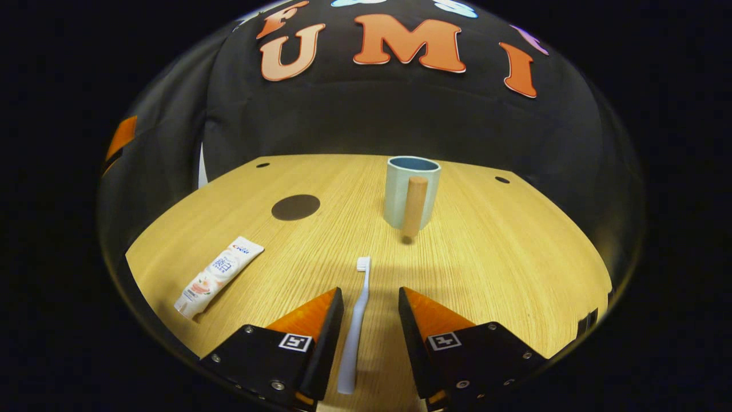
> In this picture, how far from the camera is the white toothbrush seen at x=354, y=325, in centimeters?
Approximately 12.3 centimeters.
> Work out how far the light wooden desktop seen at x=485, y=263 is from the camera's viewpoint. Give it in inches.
About 7.4 inches.
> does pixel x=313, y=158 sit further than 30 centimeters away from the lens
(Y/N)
Y
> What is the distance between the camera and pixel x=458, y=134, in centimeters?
Roughly 49.8 centimeters.
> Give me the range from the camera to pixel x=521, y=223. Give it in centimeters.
Its depth is about 26.0 centimeters.
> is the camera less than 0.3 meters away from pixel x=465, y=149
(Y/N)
N
